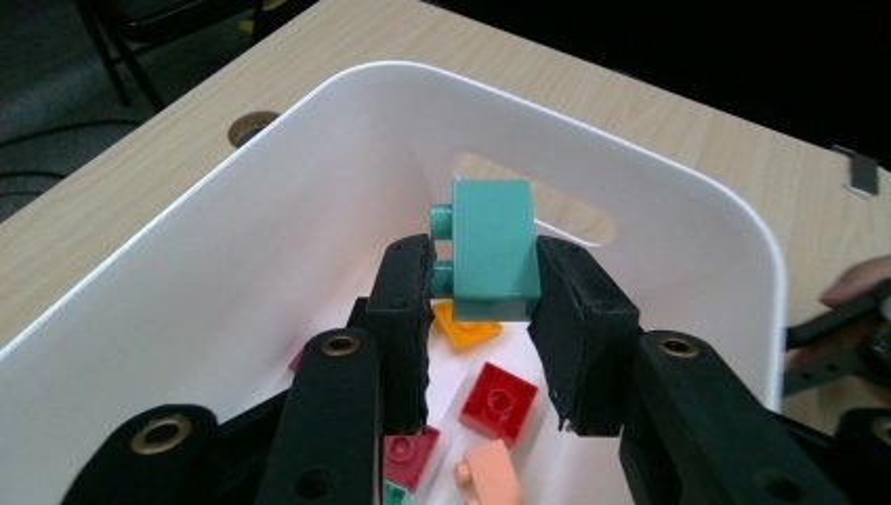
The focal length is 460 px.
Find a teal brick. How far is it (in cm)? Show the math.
Location: (490, 251)
Endpoints: (483, 181), (487, 320)
Apparent size = √((487 − 483)² + (320 − 181)²) = 139 px
Actual size ≈ 3.0 cm
Distance from the camera = focal length × actual size / apparent size = 460 × 3.0 / 139 = 9.9 cm
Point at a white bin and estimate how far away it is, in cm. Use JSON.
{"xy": [673, 226], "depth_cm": 18.6}
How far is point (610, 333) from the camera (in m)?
0.073
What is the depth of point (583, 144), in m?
0.181
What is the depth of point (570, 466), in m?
0.244
